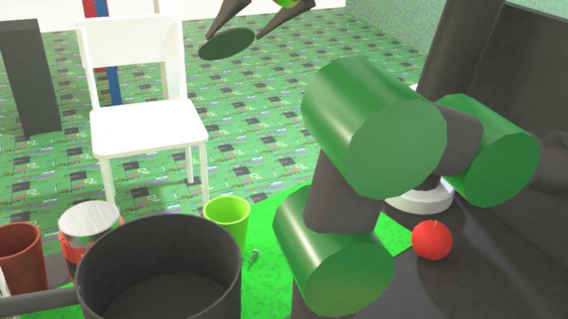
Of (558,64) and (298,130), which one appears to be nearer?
(558,64)

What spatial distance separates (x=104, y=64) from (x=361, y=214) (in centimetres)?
181.9

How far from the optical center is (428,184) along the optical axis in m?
0.879

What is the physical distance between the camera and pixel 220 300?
54.4cm

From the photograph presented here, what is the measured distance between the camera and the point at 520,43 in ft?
2.536

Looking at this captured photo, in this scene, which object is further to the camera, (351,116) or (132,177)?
(132,177)

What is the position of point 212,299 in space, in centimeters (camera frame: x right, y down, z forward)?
(-10.3, 20.1, 68.8)

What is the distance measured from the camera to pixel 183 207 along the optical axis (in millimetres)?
2257

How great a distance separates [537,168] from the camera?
0.547 metres

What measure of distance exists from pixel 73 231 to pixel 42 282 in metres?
0.090

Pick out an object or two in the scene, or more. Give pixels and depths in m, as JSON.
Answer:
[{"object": "coaster", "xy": [226, 43], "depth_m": 0.798}, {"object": "cup", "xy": [25, 263], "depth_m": 0.623}]

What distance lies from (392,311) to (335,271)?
11.08 inches

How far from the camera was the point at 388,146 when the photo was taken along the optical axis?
1.290 ft

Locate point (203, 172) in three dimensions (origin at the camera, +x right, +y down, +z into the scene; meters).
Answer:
(-0.332, 0.054, 1.979)

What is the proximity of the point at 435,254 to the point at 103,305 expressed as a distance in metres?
0.496

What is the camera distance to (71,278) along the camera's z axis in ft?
2.297

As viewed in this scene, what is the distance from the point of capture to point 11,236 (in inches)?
26.17

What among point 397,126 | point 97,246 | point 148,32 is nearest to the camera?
point 397,126
